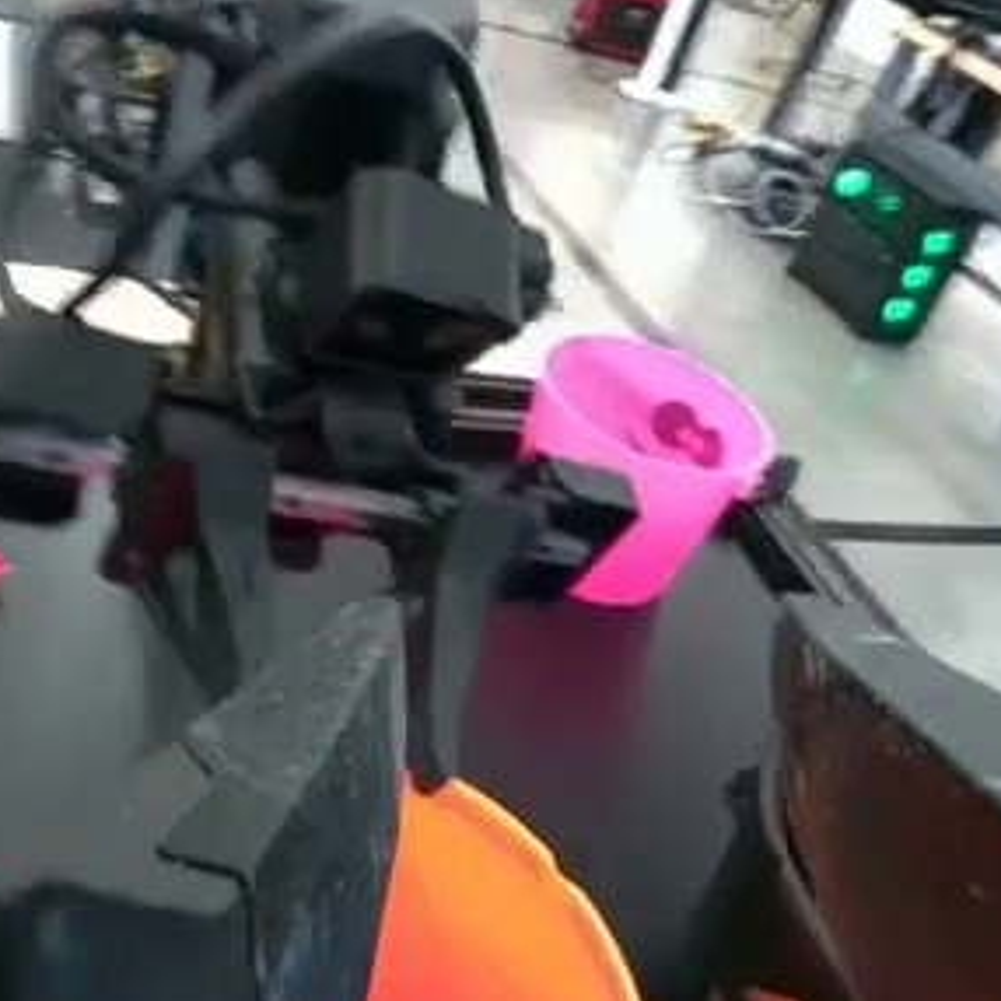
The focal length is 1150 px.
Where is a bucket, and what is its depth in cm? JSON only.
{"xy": [638, 411], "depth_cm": 75.3}
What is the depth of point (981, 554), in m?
2.696
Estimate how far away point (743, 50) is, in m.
5.211
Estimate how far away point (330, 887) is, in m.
0.075
